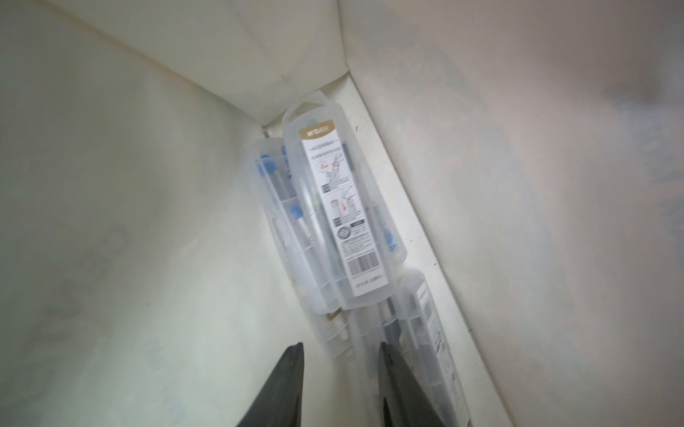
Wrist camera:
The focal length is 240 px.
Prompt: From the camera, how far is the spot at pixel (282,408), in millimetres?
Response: Around 65 millimetres.

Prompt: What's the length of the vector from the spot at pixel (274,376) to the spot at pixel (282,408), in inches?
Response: I'd say 0.4 inches.

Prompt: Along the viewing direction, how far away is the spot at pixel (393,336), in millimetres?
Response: About 172 millimetres.

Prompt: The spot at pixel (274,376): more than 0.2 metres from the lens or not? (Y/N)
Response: N

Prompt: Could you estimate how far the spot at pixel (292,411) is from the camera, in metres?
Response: Approximately 0.076 metres.

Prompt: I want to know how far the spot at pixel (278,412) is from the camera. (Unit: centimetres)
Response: Somewhere near 6.2 centimetres.

